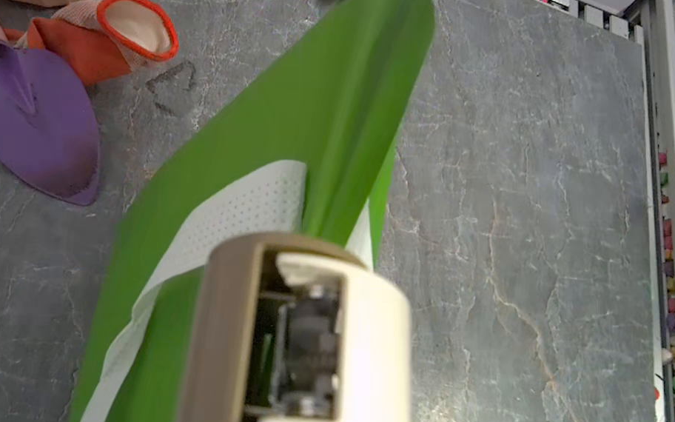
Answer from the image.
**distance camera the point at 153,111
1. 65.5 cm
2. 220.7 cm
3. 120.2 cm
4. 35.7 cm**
4

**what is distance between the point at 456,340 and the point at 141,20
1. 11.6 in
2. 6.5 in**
1

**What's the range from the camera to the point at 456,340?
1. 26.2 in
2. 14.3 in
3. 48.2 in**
2

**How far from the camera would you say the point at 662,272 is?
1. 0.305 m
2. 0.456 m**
2

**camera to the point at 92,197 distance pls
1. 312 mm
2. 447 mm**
1

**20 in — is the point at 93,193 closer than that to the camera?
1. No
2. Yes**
2

